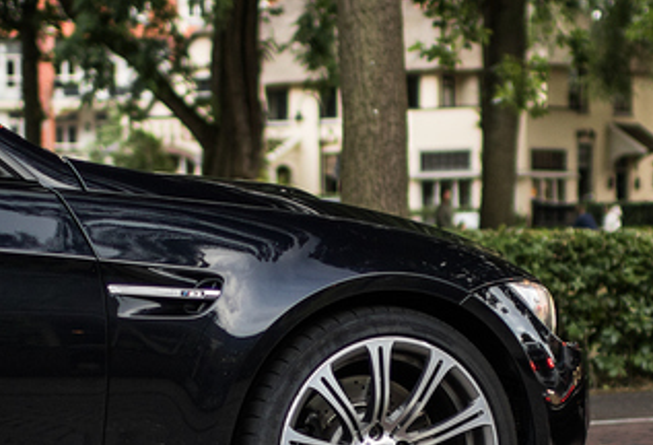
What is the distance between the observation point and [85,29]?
23668mm

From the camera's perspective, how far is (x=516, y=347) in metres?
4.24

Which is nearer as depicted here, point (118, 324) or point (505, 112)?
point (118, 324)

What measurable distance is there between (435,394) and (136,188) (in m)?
1.04

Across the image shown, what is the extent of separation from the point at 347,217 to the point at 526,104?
534 inches

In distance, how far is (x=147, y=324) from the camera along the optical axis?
380 centimetres

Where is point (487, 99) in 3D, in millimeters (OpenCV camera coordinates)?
(2600, -1982, 23548)

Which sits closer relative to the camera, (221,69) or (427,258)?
(427,258)

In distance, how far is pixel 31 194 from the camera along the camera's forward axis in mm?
3836

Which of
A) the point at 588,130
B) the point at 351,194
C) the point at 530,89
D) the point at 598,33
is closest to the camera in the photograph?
the point at 351,194

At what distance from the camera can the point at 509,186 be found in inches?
930

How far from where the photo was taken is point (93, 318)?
376cm

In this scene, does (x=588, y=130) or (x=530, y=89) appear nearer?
(x=530, y=89)

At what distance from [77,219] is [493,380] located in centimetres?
127

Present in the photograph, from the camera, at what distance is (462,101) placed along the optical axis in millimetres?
60636

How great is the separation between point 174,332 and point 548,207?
47.7 meters

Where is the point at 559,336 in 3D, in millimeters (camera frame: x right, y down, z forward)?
(712, 350, 4422)

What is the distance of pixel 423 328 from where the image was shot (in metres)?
4.12

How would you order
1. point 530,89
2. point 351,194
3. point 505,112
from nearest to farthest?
point 351,194, point 530,89, point 505,112

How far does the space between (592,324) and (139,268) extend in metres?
7.77

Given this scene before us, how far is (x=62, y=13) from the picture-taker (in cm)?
2558

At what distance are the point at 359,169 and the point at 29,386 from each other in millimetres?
7433

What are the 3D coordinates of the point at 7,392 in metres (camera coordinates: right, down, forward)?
(-0.80, 0.43, 3.68)
